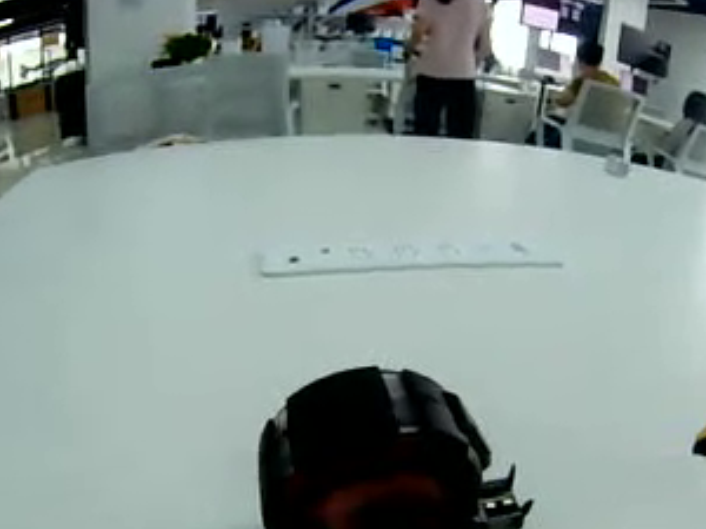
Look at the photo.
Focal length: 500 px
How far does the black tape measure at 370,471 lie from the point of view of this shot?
I'd estimate 15.0 centimetres.

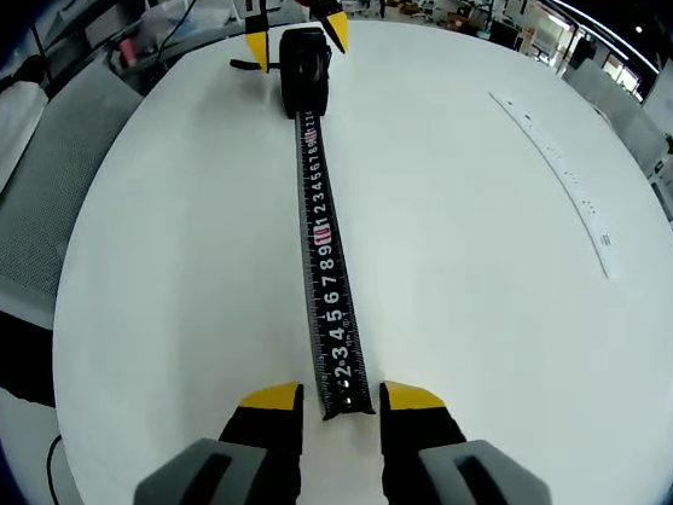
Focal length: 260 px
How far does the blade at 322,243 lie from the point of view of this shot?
I'd estimate 14.9 centimetres.

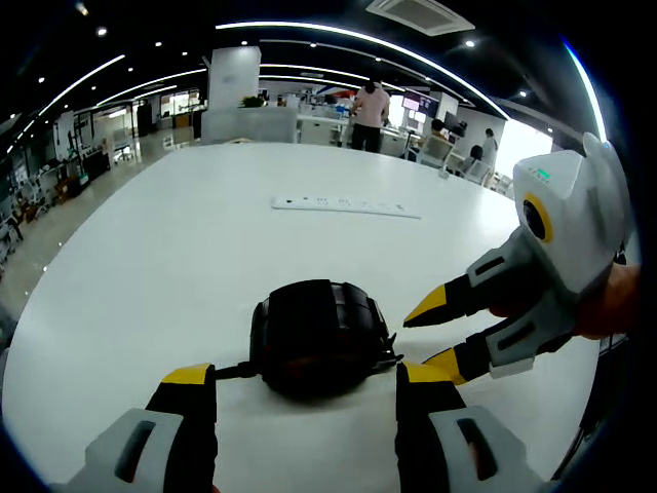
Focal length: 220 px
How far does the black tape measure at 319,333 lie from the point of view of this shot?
I'd estimate 10.1 centimetres.

